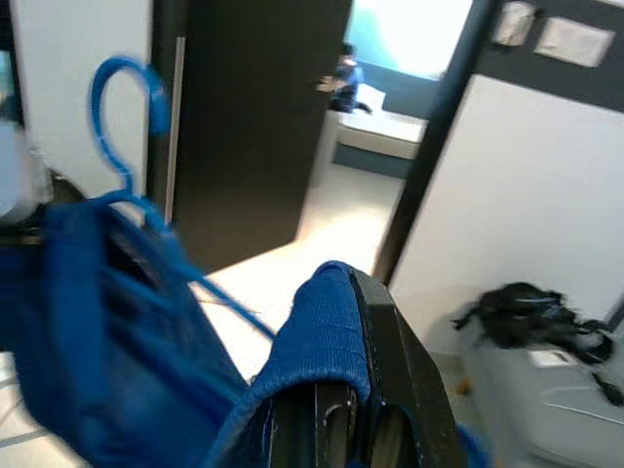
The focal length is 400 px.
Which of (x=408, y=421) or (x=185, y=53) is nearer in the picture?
(x=408, y=421)

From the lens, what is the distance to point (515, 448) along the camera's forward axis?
86.6 cm

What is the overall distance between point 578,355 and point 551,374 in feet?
0.45

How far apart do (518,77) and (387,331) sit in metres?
1.04

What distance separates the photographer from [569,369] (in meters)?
0.95

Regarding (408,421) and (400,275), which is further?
(400,275)

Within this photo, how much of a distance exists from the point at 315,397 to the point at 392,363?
1.5 centimetres

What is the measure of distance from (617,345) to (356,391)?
124.3 cm

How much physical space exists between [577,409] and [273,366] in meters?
1.06

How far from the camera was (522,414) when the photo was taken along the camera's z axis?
85.4 centimetres

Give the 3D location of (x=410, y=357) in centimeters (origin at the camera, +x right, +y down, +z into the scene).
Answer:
(1.9, 2.4, 7.3)

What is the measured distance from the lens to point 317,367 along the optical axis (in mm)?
64

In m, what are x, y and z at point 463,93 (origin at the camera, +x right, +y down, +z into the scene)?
(0.370, -0.327, 0.946)

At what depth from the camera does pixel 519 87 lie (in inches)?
36.57

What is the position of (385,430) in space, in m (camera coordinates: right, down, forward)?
(0.012, 0.033, 0.063)

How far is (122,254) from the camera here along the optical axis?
24.9 cm

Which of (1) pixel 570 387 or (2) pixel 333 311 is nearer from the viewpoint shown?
(2) pixel 333 311

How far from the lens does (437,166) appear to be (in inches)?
40.05

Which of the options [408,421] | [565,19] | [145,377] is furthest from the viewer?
[565,19]

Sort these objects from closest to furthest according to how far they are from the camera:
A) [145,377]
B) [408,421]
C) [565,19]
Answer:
1. [408,421]
2. [145,377]
3. [565,19]

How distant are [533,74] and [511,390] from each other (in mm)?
736

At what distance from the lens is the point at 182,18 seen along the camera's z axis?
0.94 m

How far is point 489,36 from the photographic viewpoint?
892mm
